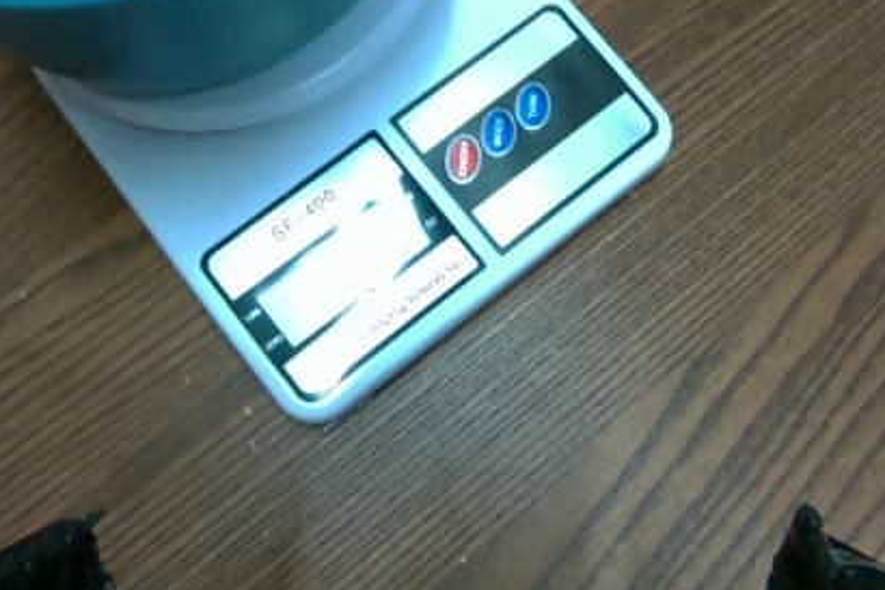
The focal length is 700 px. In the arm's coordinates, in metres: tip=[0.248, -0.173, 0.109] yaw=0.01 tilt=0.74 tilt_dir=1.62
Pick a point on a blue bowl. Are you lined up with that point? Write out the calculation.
Blue bowl: pixel (145, 7)
Going straight down, the gripper lands at: (457, 536)
Offset right in the picture ≈ -0.063 m
Offset up in the picture ≈ 0.106 m
Picture right, in the arm's axes = (cos(yaw), sin(yaw)) = (cos(0.01), sin(0.01)) = (1.000, 0.010)
Picture up, in the arm's axes = (-sin(yaw), cos(yaw)) = (-0.010, 1.000)
Move = offset right × picture right + offset up × picture up = -0.063 × (1.000, 0.010) + 0.106 × (-0.010, 1.000) = (-0.064, 0.105) m
Target = tip + move = (0.248, -0.173) + (-0.064, 0.105) = (0.184, -0.068) m
Length of the move = √((-0.064)² + 0.105²) = 0.123 m
Lined up (within 0.02 m)? 0.123 ≥ 0.02, so no
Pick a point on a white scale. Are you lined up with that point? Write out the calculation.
White scale: pixel (350, 189)
Going straight down, the gripper lands at: (457, 536)
Offset right in the picture ≈ -0.033 m
Offset up in the picture ≈ 0.101 m
Picture right, in the arm's axes = (cos(yaw), sin(yaw)) = (cos(0.01), sin(0.01)) = (1.000, 0.010)
Picture up, in the arm's axes = (-sin(yaw), cos(yaw)) = (-0.010, 1.000)
Move = offset right × picture right + offset up × picture up = -0.033 × (1.000, 0.010) + 0.101 × (-0.010, 1.000) = (-0.034, 0.101) m
Target = tip + move = (0.248, -0.173) + (-0.034, 0.101) = (0.214, -0.072) m
Length of the move = √((-0.034)² + 0.101²) = 0.107 m
Lined up (within 0.02 m)? 0.107 ≥ 0.02, so no
